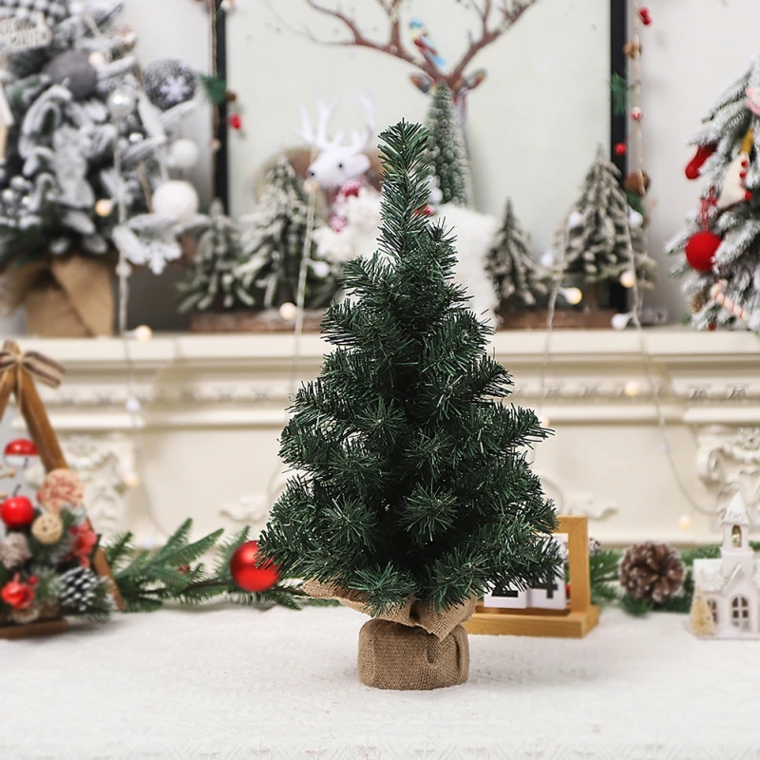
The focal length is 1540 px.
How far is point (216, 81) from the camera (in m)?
2.034
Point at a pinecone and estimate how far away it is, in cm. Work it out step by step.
Position in the image: (652, 572)
Endpoints: (620, 566), (684, 577)
Size in pixels = sqrt((684 - 620)^2 + (577 - 566)^2) = 65 px
True size: about 6.7 cm
Distance = focal length * true size / size in pixels = 1540 * 6.7 / 65 = 158.7 cm
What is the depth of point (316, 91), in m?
2.037
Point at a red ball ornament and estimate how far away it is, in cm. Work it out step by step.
Position in the image: (252, 569)
Endpoints: (236, 549), (268, 590)
Size in pixels = sqrt((268 - 236)^2 + (590 - 549)^2) = 52 px
True size: about 5.4 cm
Distance = focal length * true size / size in pixels = 1540 * 5.4 / 52 = 159.9 cm
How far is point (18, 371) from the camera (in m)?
1.568
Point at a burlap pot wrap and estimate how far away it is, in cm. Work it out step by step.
Position in the image: (408, 642)
Endpoints: (303, 589), (468, 665)
Size in pixels = sqrt((468 - 303)^2 + (665 - 589)^2) = 182 px
True size: about 15.6 cm
Distance = focal length * true size / size in pixels = 1540 * 15.6 / 182 = 132.0 cm
